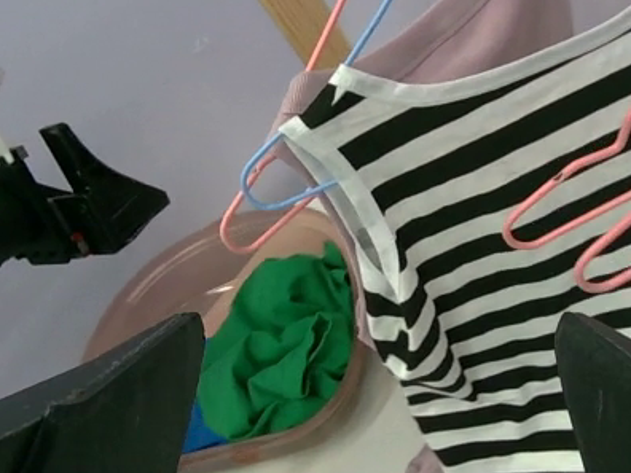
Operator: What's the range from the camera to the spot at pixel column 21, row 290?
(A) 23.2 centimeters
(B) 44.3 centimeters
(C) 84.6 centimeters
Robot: (C)
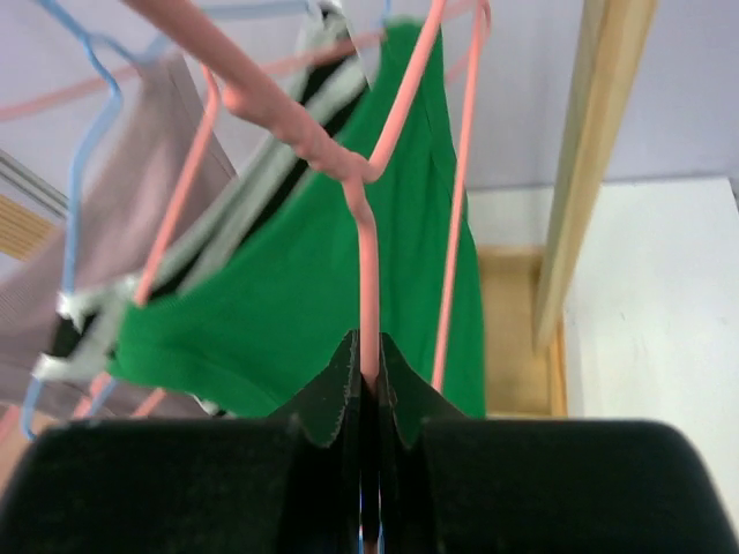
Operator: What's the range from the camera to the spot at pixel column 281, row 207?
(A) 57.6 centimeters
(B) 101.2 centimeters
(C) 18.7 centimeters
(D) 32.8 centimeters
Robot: (D)
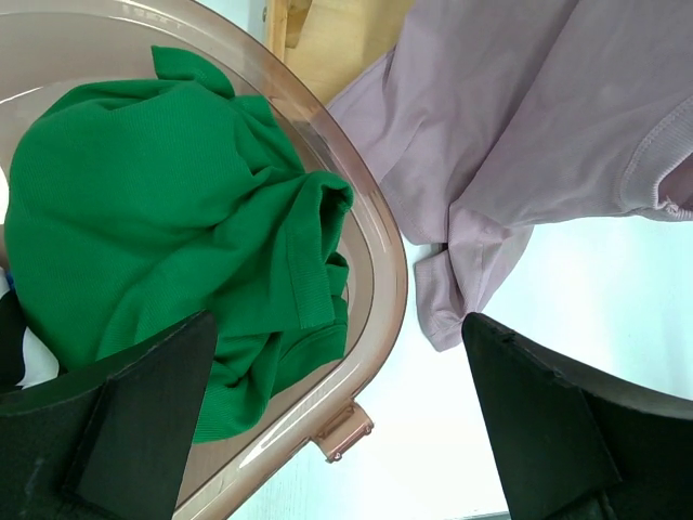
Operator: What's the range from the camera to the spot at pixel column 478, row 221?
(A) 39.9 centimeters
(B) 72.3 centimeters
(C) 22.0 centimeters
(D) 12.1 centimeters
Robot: (A)
